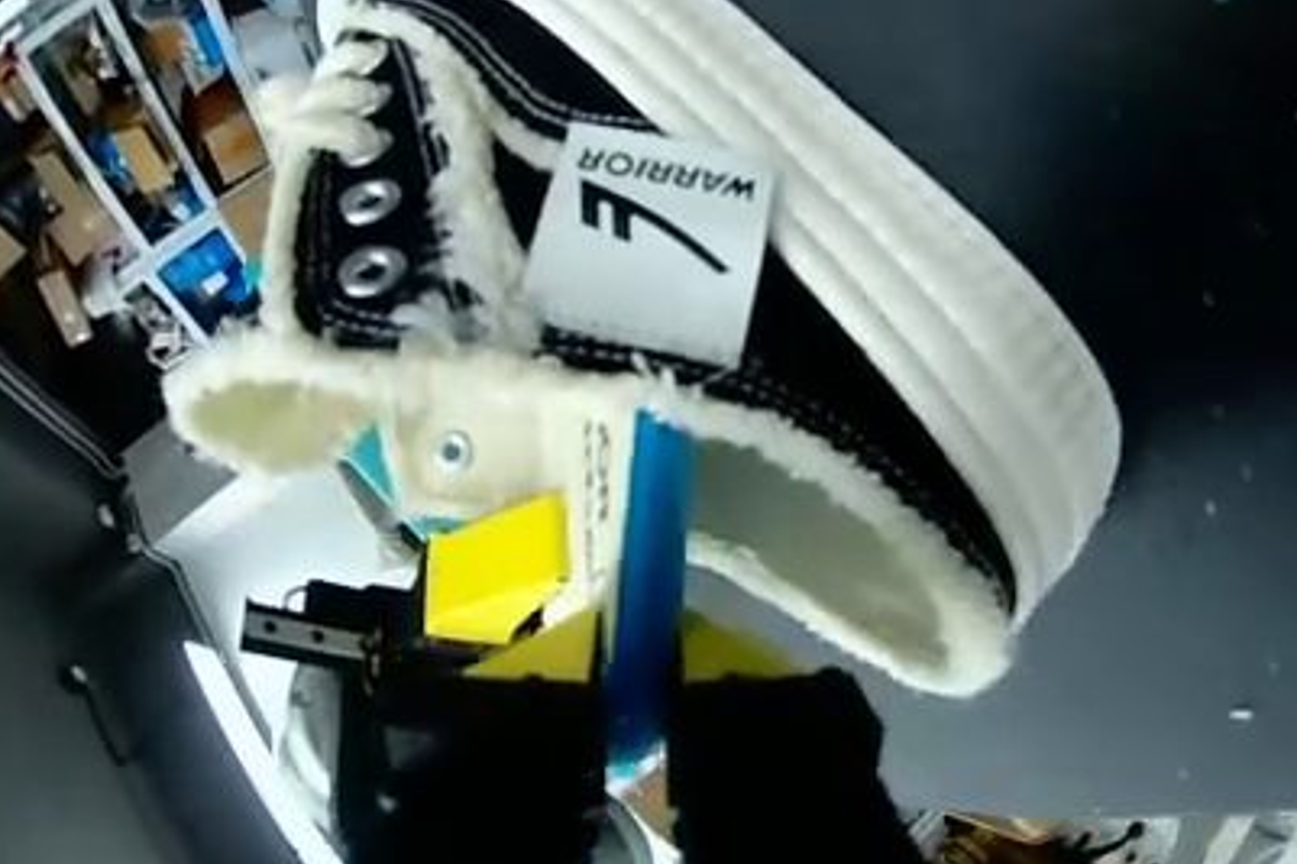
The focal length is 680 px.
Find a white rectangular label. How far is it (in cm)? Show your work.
Position in the image: (651, 237)
Edge pixels: (542, 215), (759, 266)
Span in pixels = sqrt((759 - 542)^2 + (266 - 215)^2) = 223 px
Actual span ≈ 3.5 cm
Distance = focal length * actual span / span in pixels = 680 * 3.5 / 223 = 10.7 cm
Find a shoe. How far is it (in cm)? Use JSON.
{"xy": [910, 444], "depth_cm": 9.1}
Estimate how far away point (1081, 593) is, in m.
0.130
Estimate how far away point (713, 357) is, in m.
0.098
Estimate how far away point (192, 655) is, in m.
3.144
